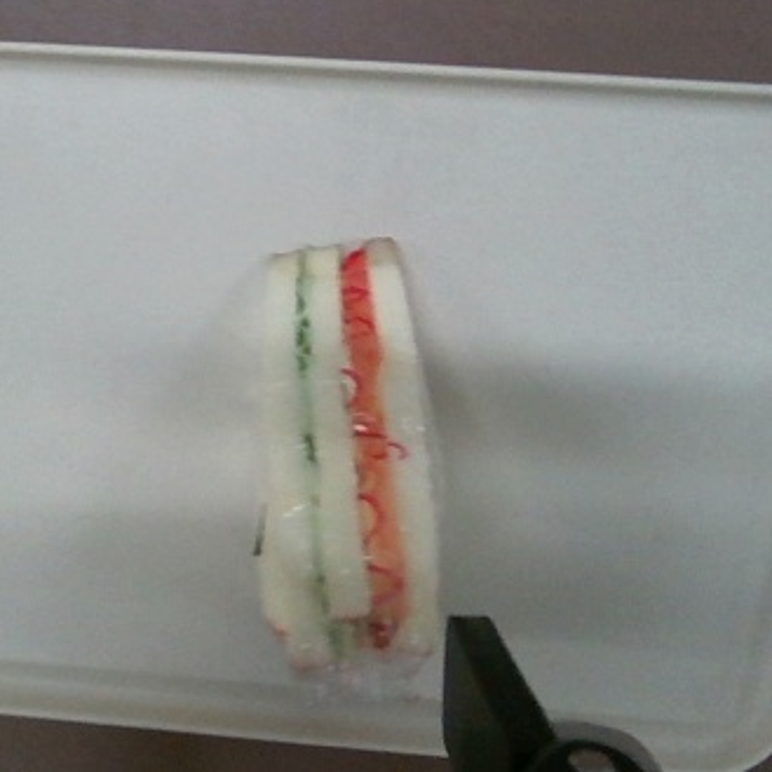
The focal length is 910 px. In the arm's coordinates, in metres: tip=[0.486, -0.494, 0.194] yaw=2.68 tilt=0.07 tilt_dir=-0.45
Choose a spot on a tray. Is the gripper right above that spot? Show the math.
Tray: pixel (646, 259)
Going straight down, the gripper lands at: (255, 390)
Gap right in the image ≈ 0.143 m
Gap up in the image ≈ 0.050 m
Image right, in the arm's axes = (cos(yaw), sin(yaw)) = (cos(2.68), sin(2.68)) = (-0.895, 0.445)
Image up, in the arm's axes = (-sin(yaw), cos(yaw)) = (-0.445, -0.895)
Move = gap right × image right + gap up × image up = 0.143 × (-0.895, 0.445) + 0.050 × (-0.445, -0.895) = (-0.150, 0.019) m
Goal = tip + move = (0.486, -0.494) + (-0.150, 0.019) = (0.336, -0.475) m
Distance to move = √((-0.150)² + 0.019²) = 0.151 m
Lined up (within 0.02 m)? 0.151 ≥ 0.02, so no
